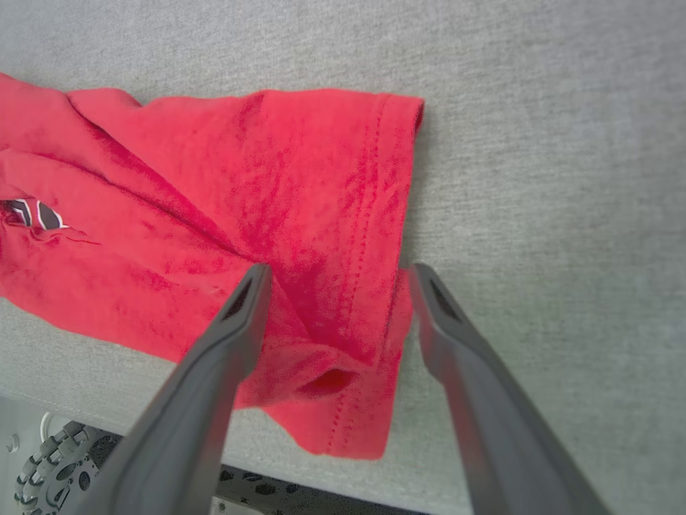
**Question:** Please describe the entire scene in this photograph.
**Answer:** A crumpled piece of red fabric with stitched hems lies on a grey, textured surface, with a small black and white print partly visible at the left. Two grey gripper fingers extend into the view from the bottom edge. In the lower left corner, below the edge of the surface, there are some mechanical-looking parts, including a chain-like loop.

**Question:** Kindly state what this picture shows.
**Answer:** The picture shows a rumpled red fabric item lying on a grey surface, with two grey gripper fingers positioned over it.

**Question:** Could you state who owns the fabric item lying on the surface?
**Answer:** The photograph does not indicate who owns it, so I cannot tell.

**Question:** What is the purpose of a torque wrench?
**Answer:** A torque wrench is used to tighten a fastener to a specified torque.

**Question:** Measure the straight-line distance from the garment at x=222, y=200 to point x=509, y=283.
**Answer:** 11.4 cm

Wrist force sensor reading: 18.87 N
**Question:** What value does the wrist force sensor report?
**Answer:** The wrist force sensor reports 18.87 N.

